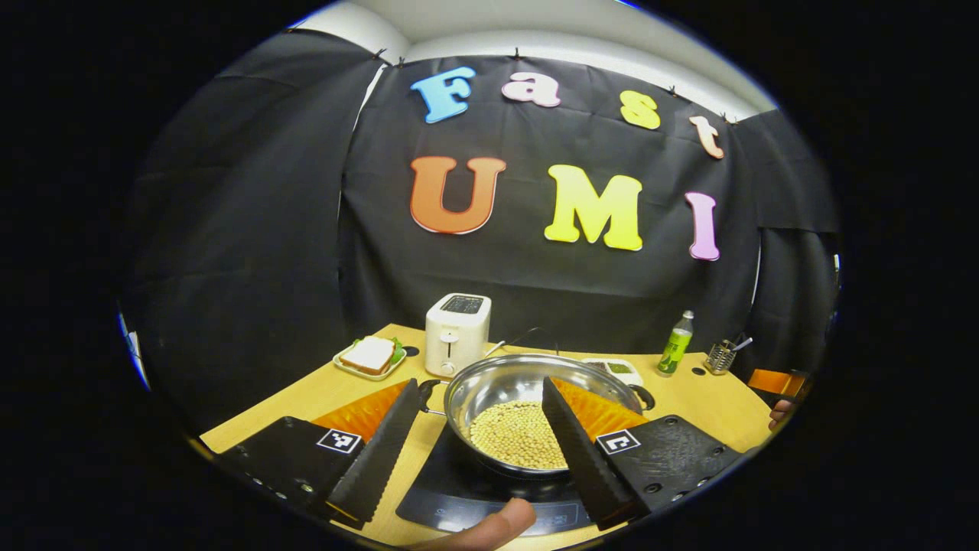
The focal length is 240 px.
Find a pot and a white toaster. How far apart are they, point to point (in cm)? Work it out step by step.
Pot: at (501, 379), depth ≈ 36.1 cm
White toaster: at (456, 318), depth ≈ 46.5 cm
Gap across the image ≈ 12.6 cm
Depth gap = 46.5 - 36.1 = 10.4 cm
Total distance = √(gap across the image² + depth gap²) = √(12.6² + 10.4²) = 16.3 cm
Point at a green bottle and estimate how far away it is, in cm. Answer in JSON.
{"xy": [681, 335], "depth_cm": 43.7}
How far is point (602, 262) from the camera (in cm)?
70.8
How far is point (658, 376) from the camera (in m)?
0.473
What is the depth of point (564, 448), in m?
0.084
